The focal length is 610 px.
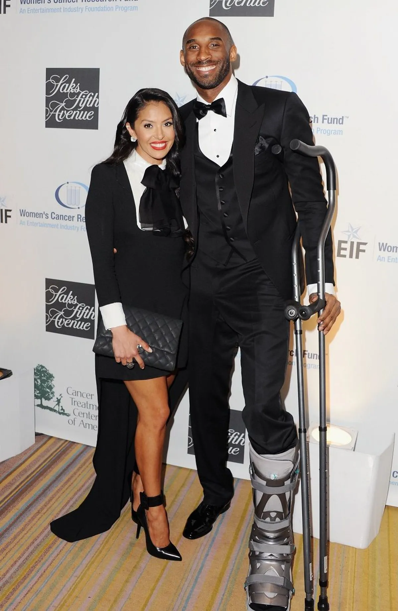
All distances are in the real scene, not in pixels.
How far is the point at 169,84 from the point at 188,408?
1.59 m

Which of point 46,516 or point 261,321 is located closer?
point 261,321

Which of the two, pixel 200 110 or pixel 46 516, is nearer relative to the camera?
pixel 200 110

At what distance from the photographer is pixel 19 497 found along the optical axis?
2893 mm

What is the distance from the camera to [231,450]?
312cm

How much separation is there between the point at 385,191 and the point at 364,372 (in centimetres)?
82

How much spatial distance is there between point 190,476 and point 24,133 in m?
1.97

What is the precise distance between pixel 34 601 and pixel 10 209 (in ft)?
6.38

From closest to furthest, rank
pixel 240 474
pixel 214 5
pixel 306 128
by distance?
1. pixel 306 128
2. pixel 214 5
3. pixel 240 474

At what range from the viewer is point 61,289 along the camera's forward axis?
3.26 metres

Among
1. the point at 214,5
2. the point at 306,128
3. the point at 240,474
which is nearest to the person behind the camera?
the point at 306,128

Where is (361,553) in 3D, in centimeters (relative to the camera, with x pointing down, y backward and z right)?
(105, -258, 69)

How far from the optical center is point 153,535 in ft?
8.21

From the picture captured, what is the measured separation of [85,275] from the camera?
3.18 meters

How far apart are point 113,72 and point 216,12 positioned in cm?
56

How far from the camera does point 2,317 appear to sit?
344 centimetres

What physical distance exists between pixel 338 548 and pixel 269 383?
89 cm

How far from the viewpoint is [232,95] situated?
227cm

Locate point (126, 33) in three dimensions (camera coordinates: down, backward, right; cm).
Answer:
(-126, -282, -33)

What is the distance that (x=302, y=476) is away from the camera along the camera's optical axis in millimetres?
2088

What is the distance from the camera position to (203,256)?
2369mm

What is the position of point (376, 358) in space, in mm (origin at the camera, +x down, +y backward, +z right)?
(241, -2760, 803)

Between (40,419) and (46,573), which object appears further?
(40,419)
